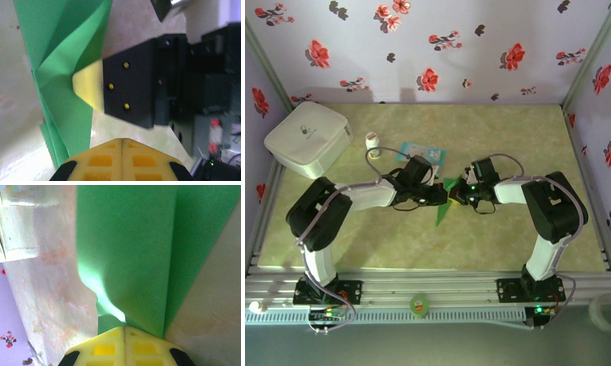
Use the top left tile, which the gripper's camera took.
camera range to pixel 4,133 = 10 cm
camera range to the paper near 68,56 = 12 cm
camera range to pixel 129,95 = 9 cm
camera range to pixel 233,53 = 6 cm
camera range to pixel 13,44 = 10 cm
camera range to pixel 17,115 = 10 cm
